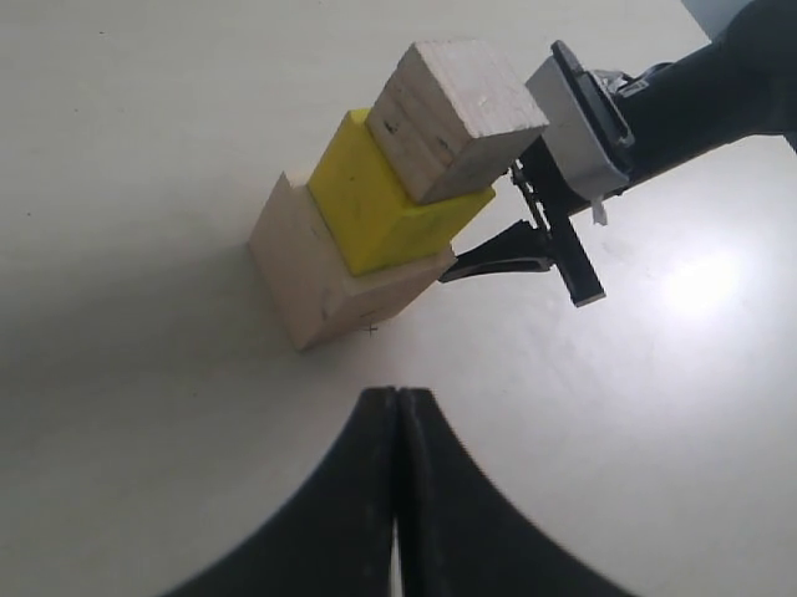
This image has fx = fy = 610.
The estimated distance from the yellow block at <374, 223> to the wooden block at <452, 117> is 6.7 cm.
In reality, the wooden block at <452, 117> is 6.6 cm wide.
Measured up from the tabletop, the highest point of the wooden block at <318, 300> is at 8.1 cm.
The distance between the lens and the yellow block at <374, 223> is 28.9 cm.
